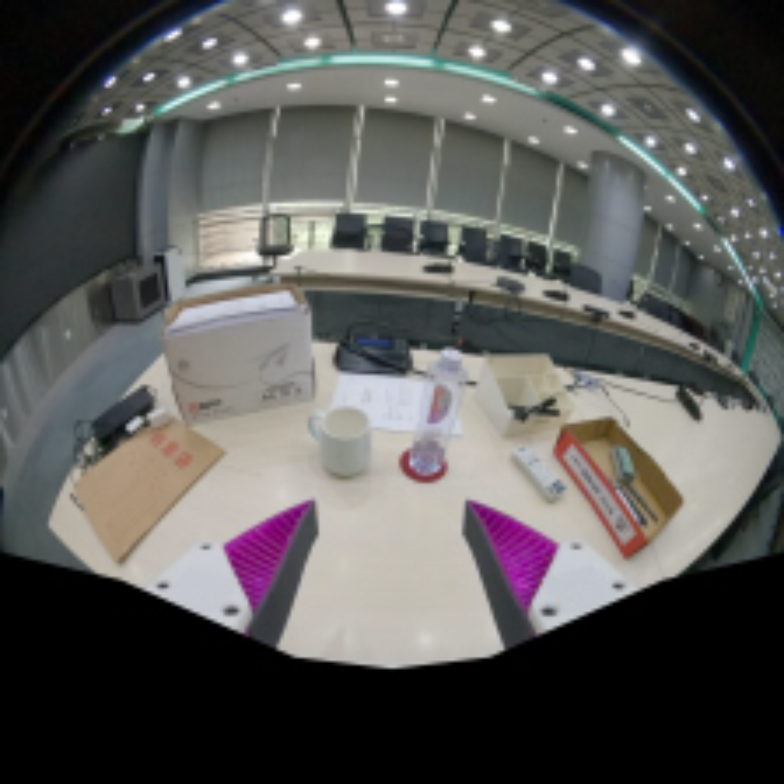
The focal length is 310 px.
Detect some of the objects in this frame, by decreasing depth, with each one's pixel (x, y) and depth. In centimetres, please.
- black office chair: [561, 260], 530.5 cm
- black office chair: [533, 253], 515.8 cm
- black office chair: [509, 250], 478.5 cm
- black office chair: [474, 239], 462.6 cm
- black office chair: [432, 236], 462.3 cm
- black office chair: [397, 236], 436.1 cm
- black office chair: [351, 229], 419.3 cm
- black office chair: [274, 232], 414.9 cm
- black office chair: [586, 278], 296.6 cm
- white paper sheet: [390, 404], 71.3 cm
- small white box: [505, 379], 69.5 cm
- red cardboard box: [586, 446], 65.2 cm
- white cardboard box: [250, 362], 56.2 cm
- white mug: [344, 435], 56.2 cm
- white remote control: [540, 474], 53.5 cm
- white paper sheet: [187, 320], 51.5 cm
- clear plastic bottle: [446, 379], 42.7 cm

